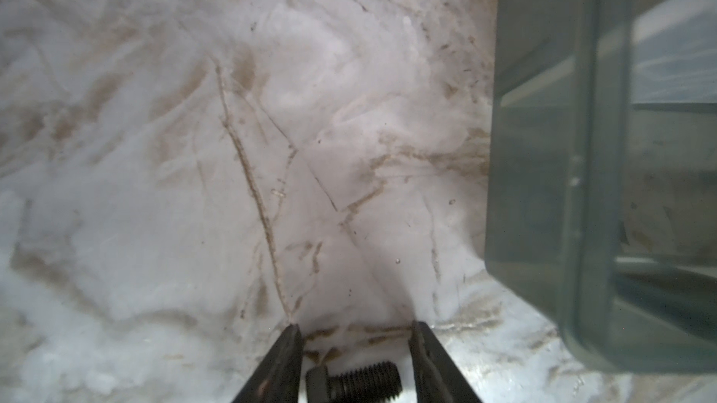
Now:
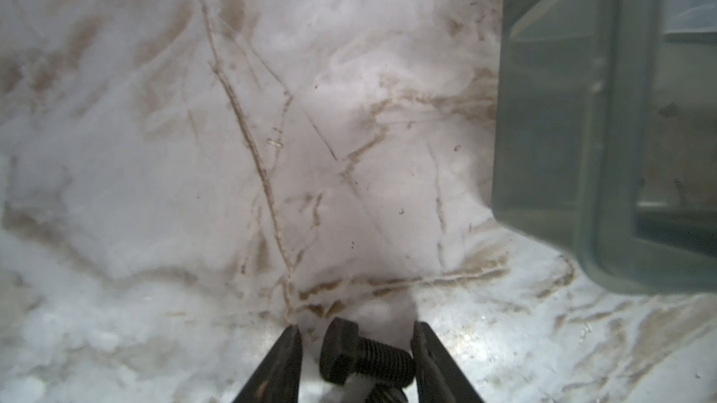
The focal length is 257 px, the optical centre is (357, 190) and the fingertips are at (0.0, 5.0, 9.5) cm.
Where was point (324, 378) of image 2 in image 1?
out of view
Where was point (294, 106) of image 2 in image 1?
[297, 159]
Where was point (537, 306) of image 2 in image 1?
[530, 358]
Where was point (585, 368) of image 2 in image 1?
out of view
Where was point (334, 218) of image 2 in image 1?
[333, 266]
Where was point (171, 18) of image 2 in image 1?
[187, 77]
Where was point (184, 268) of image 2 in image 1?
[184, 311]
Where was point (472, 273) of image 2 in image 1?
[466, 323]
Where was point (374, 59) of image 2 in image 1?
[374, 117]
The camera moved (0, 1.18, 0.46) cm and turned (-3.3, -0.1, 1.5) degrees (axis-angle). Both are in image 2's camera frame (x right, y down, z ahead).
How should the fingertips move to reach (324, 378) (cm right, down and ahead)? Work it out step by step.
Same point in image 1: out of view, so can't triangulate
Estimated depth ≈ 8.4 cm
Right of the camera ≈ -1.1 cm
Down from the camera ≈ 5.8 cm
From the fingertips = (right, down, depth) − fingertips = (-1.1, 5.8, 8.4) − (0.0, 5.0, 9.5) = (-1.1, 0.8, -1.1) cm
Between the fingers? yes
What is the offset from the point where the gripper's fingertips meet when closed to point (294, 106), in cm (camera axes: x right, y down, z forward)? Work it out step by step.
Same point in image 1: (297, 159)
Lens distortion: small
With the camera's turn undone = (297, 159) rotated by (3.3, 0.1, -1.5) degrees = (296, 145)
Disparity in y = 145 − 106 = 39 px
Pixels from centre = 145 − 190 = -45 px
Depth = (focal length × move down − pixels from centre × move ahead) ÷ disparity = (257 × 1.18 − (-45) × 0.46) ÷ 39 = (303.26 − (-20.7)) ÷ 39 = 323.96 ÷ 39 = 8.3 cm
Right of the camera ≈ -2.0 cm
Down from the camera ≈ -2.5 cm
From the fingertips = (right, down, depth) − fingertips = (-2.0, -2.5, 8.3) − (0.0, 5.0, 9.5) = (-2.0, -7.5, -1.2) cm
Between the fingers? no
